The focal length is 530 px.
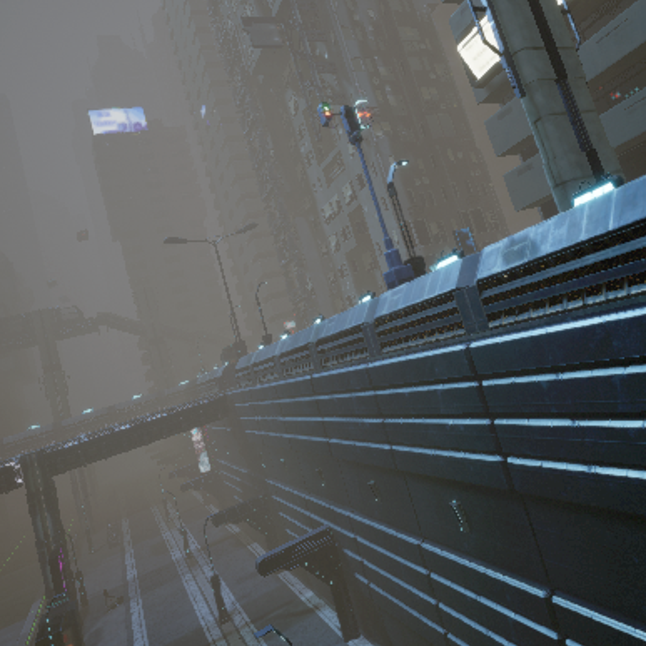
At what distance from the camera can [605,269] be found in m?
9.57

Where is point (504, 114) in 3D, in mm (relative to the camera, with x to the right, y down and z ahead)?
(9029, -10330, 24499)

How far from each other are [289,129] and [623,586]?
2065 inches

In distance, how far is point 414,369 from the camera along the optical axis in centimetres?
1575

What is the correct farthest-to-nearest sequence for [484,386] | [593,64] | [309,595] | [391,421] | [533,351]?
[309,595] > [593,64] > [391,421] > [484,386] > [533,351]

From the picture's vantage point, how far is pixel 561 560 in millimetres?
12369

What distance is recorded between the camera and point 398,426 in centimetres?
1766

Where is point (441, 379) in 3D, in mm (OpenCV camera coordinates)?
(3300, 1472, 14630)

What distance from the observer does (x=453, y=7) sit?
2810 inches

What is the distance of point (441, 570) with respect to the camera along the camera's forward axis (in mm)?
17428

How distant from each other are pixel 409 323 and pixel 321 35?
37481 millimetres

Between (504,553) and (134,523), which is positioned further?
(134,523)

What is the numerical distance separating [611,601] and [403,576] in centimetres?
1006

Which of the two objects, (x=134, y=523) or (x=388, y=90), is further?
(x=134, y=523)

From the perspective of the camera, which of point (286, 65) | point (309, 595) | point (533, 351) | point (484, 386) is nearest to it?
point (533, 351)

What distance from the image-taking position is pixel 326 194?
5125 cm

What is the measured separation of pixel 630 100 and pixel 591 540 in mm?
16145

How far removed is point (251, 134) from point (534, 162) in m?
43.7

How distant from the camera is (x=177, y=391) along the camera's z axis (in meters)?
75.3

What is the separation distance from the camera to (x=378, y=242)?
44768 mm

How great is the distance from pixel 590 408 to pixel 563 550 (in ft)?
13.3

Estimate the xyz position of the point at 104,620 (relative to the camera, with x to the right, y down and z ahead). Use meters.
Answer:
(-14.30, 19.49, 40.55)
